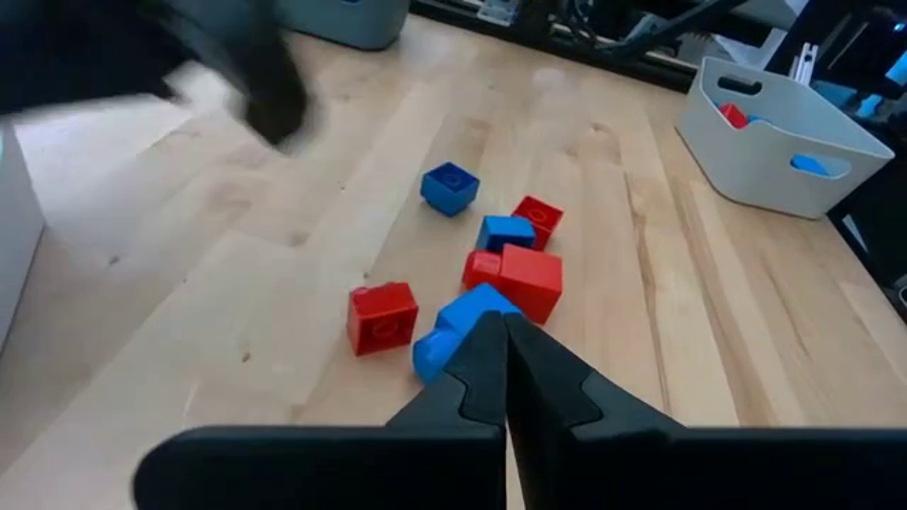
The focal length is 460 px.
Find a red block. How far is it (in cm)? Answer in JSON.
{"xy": [383, 313], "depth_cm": 23.0}
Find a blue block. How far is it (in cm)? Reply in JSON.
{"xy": [505, 228], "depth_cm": 29.7}
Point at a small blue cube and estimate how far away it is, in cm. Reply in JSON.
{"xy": [448, 191], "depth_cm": 33.0}
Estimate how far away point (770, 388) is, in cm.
28.9
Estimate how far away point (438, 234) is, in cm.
32.7
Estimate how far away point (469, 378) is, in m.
0.07
